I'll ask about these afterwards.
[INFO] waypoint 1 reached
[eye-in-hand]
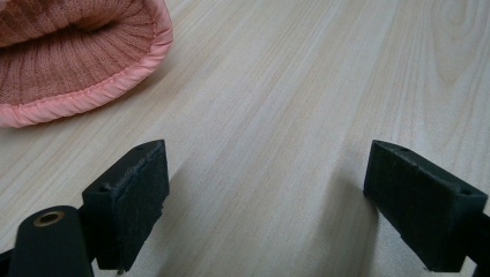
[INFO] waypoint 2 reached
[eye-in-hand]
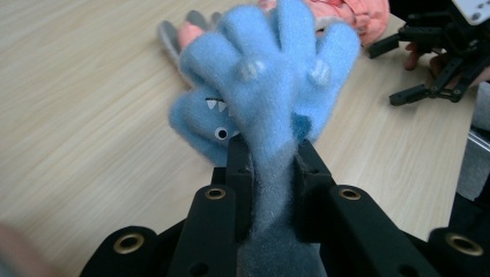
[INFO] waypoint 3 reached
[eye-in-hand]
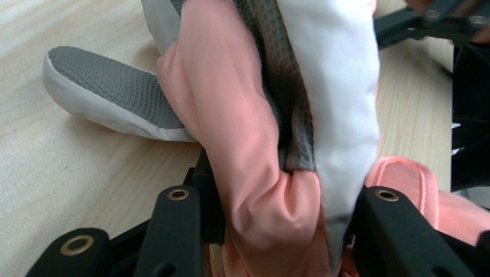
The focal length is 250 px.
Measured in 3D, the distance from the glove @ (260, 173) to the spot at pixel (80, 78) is sixty-five millimetres.
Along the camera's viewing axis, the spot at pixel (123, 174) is one hundred ten millimetres out.
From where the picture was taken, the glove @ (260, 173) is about sixty-nine millimetres away.
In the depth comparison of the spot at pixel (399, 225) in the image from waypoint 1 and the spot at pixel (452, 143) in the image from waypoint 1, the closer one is the spot at pixel (399, 225) in the image from waypoint 1.
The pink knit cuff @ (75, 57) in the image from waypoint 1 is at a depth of one hundred seven millimetres.
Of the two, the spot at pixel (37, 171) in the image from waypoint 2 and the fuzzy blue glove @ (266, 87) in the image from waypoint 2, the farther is the spot at pixel (37, 171) in the image from waypoint 2.
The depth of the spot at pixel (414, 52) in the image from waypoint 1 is one hundred forty-one millimetres.
